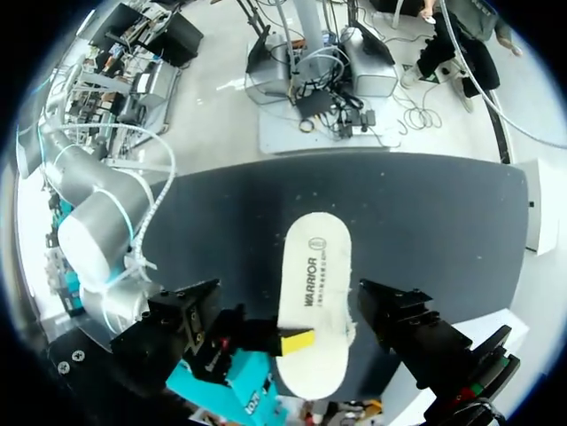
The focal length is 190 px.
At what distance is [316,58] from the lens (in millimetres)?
683

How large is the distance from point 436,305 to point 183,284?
620mm

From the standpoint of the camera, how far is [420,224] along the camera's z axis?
27.9 cm

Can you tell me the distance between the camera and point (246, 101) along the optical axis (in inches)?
42.88

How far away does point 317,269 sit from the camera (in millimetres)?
175

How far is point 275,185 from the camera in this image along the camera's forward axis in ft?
1.112

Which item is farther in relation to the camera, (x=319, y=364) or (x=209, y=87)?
(x=209, y=87)

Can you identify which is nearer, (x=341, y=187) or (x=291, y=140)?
(x=341, y=187)

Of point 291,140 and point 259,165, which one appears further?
point 291,140

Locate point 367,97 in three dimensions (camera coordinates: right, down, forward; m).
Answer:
(0.442, -0.682, 0.830)

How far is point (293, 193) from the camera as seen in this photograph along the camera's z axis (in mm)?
331

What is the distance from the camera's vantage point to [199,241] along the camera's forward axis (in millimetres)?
397

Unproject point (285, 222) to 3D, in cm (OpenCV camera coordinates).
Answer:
(-0.6, 0.7, 34.0)

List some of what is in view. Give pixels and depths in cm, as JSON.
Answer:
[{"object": "insole", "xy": [314, 285], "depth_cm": 17.4}]

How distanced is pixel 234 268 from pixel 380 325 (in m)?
0.351

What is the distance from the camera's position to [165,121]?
1254mm

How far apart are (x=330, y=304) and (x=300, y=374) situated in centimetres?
10.6

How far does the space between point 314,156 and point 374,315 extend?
0.287 m
